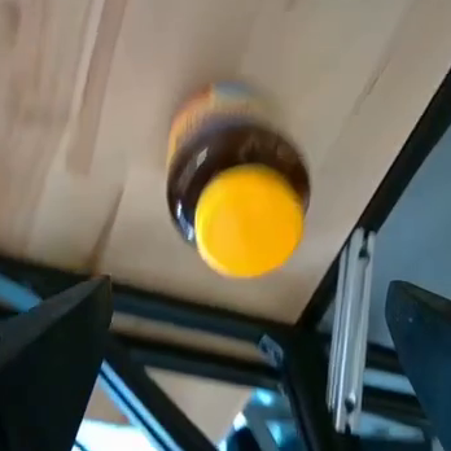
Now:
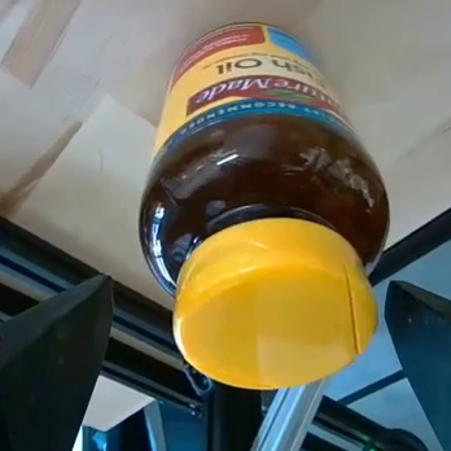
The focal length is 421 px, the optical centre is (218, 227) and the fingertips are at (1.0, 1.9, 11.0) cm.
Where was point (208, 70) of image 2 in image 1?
[183, 119]
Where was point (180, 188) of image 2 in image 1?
[182, 185]
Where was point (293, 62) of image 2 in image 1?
[230, 97]
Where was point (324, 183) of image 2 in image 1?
[263, 156]
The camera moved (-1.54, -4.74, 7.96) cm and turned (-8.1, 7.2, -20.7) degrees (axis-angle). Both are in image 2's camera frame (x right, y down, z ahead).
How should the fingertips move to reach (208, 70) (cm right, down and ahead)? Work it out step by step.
Match in image 1: (183, 119)
Lens distortion: small
With the camera's turn undone = (183, 119) rotated by (8.1, -7.2, 20.7) degrees = (181, 36)
Shift in y = 36 - 70 = -34 px
Pixels from centre = 36 - 227 = -191 px
Depth = (focal length × move down - pixels from centre × move ahead) / shift = (421 × (-4.74) - (-191) × 7.96) / (-34) = (-1995.54 - (-1520.36)) / (-34) = -475.18 / (-34) = 14.0 cm
Right of the camera = (x - centre x) × depth / focal length = (208 - 218) × 14.0 / 421 = -0.3 cm
Down from the camera = (y - centre y) × depth / focal length = (70 - 227) × 14.0 / 421 = -5.2 cm
Offset = (right, down, depth) - fingertips = (-0.3, -5.2, 14.0) - (1.0, 1.9, 11.0) = (-1.3, -7.1, 3.0) cm
Between the fingers? no
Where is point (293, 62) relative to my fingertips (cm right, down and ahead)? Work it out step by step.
Match in image 1: (230, 97)
Lens distortion: small
With the camera's turn undone = (230, 97) rotated by (8.1, -7.2, 20.7) degrees = (236, 34)
Shift in x = 236 - 293 = -57 px
Pixels from centre = 236 - 218 = 18 px
Depth = (focal length × move right - pixels from centre × move ahead) / shift = (421 × (-1.54) - 18 × 7.96) / (-57) = (-648.34 - 143.28) / (-57) = -791.62 / (-57) = 13.9 cm
Right of the camera = (x - centre x) × depth / focal length = (293 - 218) × 13.9 / 421 = 2.5 cm
Down from the camera = (y - centre y) × depth / focal length = (62 - 227) × 13.9 / 421 = -5.4 cm
Offset = (right, down, depth) - fingertips = (2.5, -5.4, 13.9) - (1.0, 1.9, 11.0) = (1.5, -7.3, 2.9) cm
Between the fingers? no
